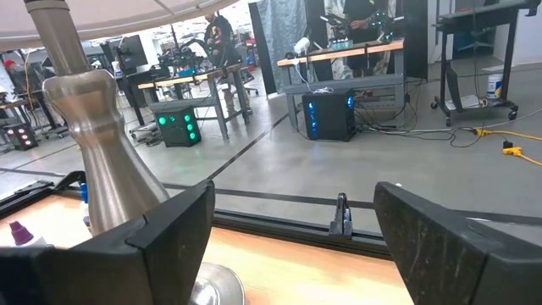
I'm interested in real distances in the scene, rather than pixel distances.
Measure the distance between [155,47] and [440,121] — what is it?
10.898ft

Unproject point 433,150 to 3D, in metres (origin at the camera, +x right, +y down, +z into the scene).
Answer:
(1.116, -0.023, 1.882)

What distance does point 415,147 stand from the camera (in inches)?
77.61

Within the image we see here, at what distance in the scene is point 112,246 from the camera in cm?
5.9

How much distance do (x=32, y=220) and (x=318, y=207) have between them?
1212 mm

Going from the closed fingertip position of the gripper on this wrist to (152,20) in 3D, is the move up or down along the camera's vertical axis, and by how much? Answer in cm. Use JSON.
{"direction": "up", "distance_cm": 15.9}

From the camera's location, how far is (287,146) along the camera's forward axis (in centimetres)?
242.2

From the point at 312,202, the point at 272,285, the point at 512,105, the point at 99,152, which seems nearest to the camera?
the point at 99,152

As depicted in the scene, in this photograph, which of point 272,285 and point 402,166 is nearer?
point 272,285

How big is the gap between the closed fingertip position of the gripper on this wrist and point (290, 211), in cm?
143.8

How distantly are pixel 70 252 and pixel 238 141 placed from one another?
2.717 metres

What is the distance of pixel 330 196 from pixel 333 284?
1.301 m

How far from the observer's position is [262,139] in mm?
2700

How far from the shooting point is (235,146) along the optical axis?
2593 mm

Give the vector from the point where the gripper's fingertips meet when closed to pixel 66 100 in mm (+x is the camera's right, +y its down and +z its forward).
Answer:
(-134, -51, 54)

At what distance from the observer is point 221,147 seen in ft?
8.661

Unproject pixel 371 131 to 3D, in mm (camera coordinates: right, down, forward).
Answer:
(876, -192, 2401)

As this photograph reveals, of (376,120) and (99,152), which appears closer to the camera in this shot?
(99,152)

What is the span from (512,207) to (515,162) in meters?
0.484

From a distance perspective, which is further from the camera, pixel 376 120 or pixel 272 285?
pixel 376 120

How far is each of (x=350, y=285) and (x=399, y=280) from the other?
5.0cm

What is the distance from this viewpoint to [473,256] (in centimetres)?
6.0

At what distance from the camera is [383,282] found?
28.5 cm

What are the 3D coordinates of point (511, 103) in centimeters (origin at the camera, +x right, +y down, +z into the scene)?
(185.4, -38.6, 209.9)

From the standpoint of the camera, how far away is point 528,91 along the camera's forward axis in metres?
2.568

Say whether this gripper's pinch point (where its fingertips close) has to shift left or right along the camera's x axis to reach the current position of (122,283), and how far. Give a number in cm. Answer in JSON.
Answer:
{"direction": "left", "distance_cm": 3.9}

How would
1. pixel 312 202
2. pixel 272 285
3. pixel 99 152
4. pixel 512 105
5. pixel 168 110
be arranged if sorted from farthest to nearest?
1. pixel 168 110
2. pixel 512 105
3. pixel 312 202
4. pixel 272 285
5. pixel 99 152
